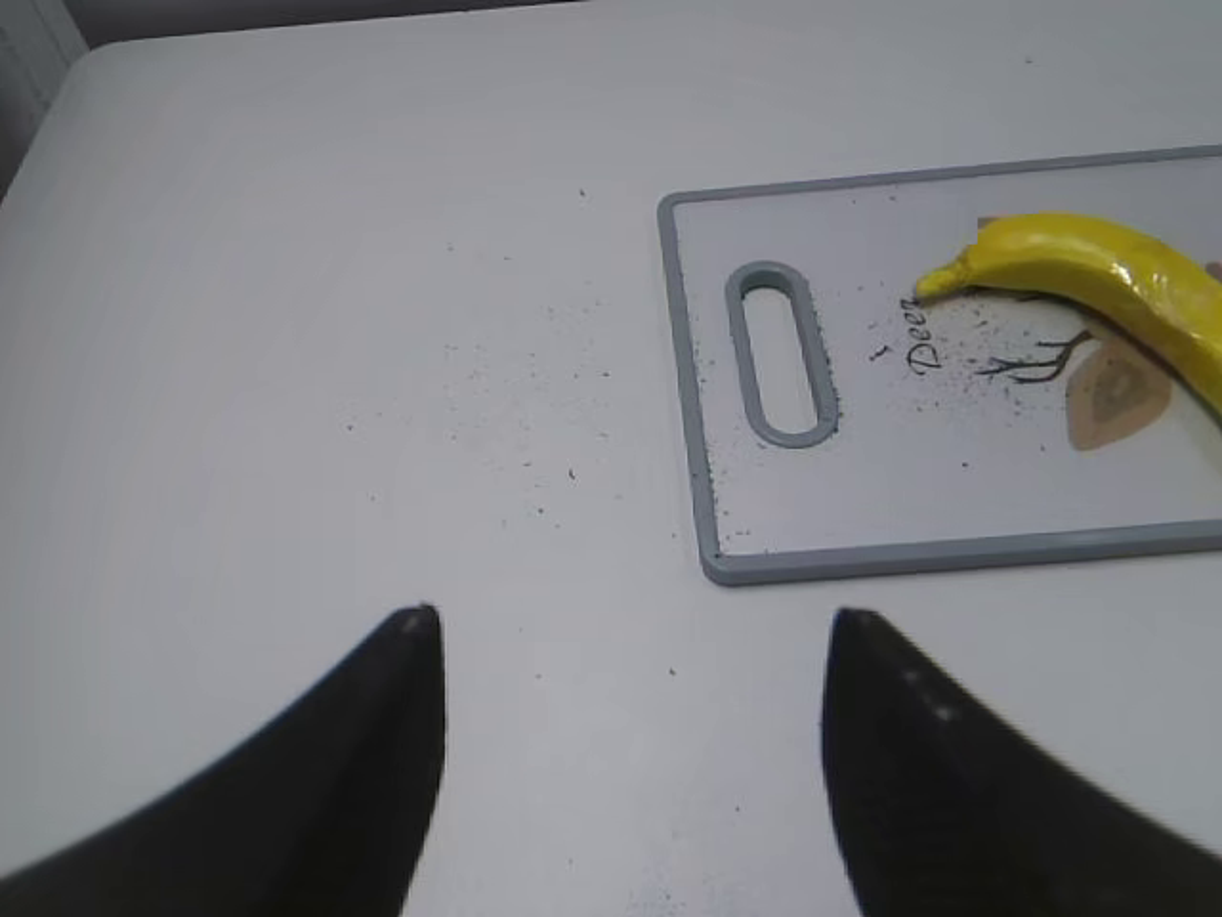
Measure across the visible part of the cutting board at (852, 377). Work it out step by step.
Real size ≈ 20.5 cm
Endpoints: (681, 392), (1141, 353)
Size in the image = √((1141 − 681)² + (392 − 353)²) = 462 px
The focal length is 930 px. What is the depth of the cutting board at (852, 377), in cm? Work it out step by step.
Depth = focal length × real size / size in the image = 930 × 20.5 / 462 = 41.3 cm
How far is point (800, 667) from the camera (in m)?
0.352
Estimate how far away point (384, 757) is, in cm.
10.2
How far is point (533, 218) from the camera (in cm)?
50.5
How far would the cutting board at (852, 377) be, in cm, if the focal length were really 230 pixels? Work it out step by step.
Depth = focal length × real size / size in the image = 230 × 20.5 / 462 = 10.2 cm
